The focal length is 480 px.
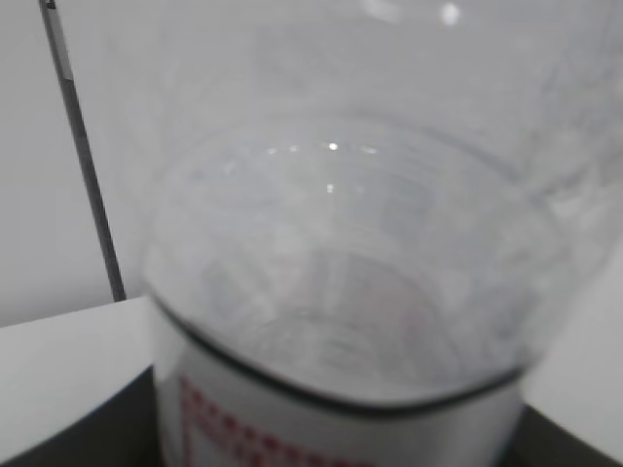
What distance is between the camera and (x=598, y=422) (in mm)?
216

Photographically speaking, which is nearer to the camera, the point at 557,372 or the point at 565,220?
the point at 557,372

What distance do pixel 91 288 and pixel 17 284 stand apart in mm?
39

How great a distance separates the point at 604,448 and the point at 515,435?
17.5cm

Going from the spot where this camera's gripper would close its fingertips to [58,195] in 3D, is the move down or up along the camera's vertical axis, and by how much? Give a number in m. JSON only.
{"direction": "up", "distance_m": 0.048}

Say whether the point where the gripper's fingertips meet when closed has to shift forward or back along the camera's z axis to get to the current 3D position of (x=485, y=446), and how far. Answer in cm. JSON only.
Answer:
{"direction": "back", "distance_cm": 4.7}

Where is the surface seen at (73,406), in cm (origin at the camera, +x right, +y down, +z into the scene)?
(-10.9, 8.6, 22.1)

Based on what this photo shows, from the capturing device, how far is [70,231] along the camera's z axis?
0.895 ft

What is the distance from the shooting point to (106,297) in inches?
11.76

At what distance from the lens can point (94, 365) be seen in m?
0.243

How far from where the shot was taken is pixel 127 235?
28.5cm

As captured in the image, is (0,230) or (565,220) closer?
(0,230)

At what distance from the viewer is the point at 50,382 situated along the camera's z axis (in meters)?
0.233

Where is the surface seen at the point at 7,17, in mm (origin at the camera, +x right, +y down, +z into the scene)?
(-138, -91, 218)

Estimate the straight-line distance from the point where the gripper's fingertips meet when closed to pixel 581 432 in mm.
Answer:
160

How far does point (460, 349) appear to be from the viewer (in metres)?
0.252

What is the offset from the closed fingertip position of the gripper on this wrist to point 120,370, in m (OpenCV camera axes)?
(-0.098, 0.041, 0.120)

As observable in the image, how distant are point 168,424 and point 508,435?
5.3 cm

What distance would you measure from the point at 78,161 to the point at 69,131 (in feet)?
0.055

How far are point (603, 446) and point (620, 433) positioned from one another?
0.041 ft

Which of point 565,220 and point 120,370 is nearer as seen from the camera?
point 120,370

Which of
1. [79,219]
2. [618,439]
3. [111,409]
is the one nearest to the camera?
[111,409]

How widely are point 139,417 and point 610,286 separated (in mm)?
314

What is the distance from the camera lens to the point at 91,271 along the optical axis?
288mm

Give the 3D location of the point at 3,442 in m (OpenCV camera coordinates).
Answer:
(-0.131, 0.096, 0.204)

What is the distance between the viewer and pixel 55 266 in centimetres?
27.9

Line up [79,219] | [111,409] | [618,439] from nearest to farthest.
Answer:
[111,409] → [618,439] → [79,219]
